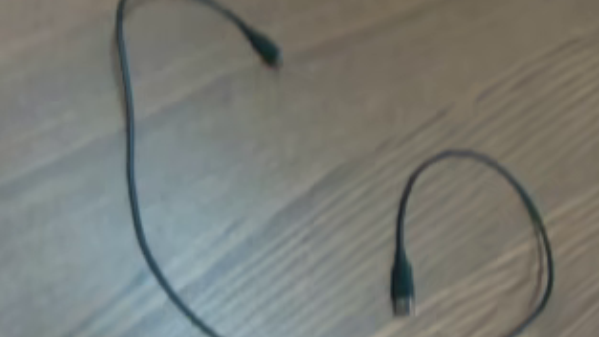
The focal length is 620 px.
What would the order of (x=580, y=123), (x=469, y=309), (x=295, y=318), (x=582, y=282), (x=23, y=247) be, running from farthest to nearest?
(x=580, y=123) → (x=582, y=282) → (x=469, y=309) → (x=295, y=318) → (x=23, y=247)

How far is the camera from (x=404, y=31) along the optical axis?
0.529 metres

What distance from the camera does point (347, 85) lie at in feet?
1.631

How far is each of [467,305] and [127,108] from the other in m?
0.288

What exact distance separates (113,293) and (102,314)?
0.015 meters

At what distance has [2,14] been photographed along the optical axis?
1.455ft

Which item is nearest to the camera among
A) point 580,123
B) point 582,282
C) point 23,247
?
point 23,247

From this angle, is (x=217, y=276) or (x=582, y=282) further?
(x=582, y=282)

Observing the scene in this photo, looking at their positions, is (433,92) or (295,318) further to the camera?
(433,92)

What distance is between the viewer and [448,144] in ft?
1.653

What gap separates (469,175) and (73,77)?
0.308 m

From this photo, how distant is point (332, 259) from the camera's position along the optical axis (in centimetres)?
44.6

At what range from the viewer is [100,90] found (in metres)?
0.444

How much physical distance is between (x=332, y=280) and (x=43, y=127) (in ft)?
0.734

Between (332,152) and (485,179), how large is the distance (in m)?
0.131

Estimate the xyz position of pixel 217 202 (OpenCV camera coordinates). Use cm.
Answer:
(-5.7, 2.4, 43.8)

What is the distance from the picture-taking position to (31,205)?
40.6 cm

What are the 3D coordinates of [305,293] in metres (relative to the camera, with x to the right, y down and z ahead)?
(0.004, 0.088, 0.432)

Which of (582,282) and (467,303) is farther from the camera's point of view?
(582,282)

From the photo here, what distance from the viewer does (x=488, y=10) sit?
56.2 cm

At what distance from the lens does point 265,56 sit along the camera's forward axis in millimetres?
484

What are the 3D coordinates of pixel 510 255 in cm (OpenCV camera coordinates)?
(16.7, 6.9, 48.5)

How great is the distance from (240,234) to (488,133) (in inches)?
9.03
